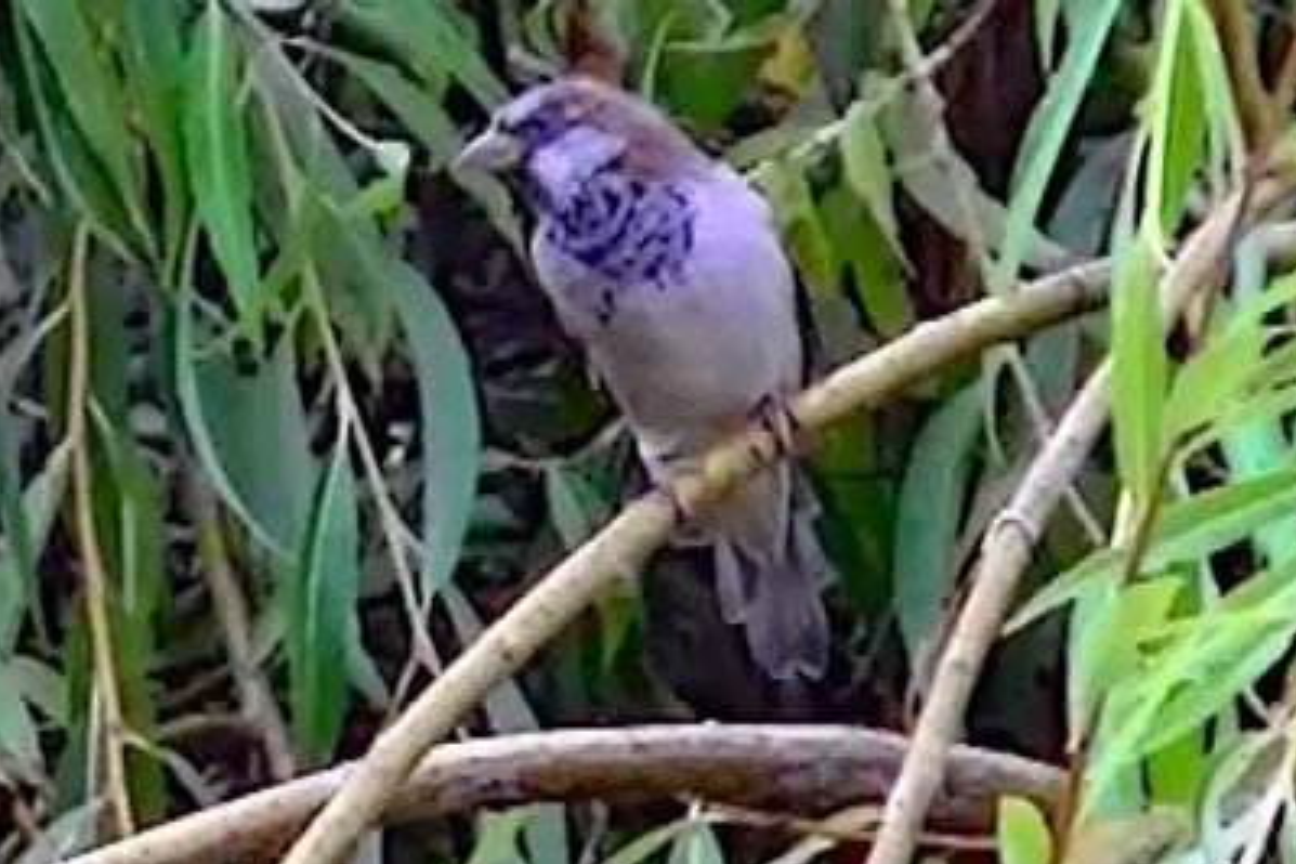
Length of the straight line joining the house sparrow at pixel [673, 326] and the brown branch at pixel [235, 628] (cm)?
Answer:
12.9 cm or so.
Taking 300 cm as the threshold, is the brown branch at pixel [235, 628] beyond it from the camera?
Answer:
nope
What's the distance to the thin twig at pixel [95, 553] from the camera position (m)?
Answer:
Maybe 1.456 m.
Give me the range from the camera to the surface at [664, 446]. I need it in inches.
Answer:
Its depth is about 61.4 in.
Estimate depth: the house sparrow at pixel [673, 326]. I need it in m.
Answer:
About 1.576 m from the camera.
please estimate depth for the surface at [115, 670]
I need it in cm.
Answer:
The surface at [115, 670] sits about 145.6 cm away.
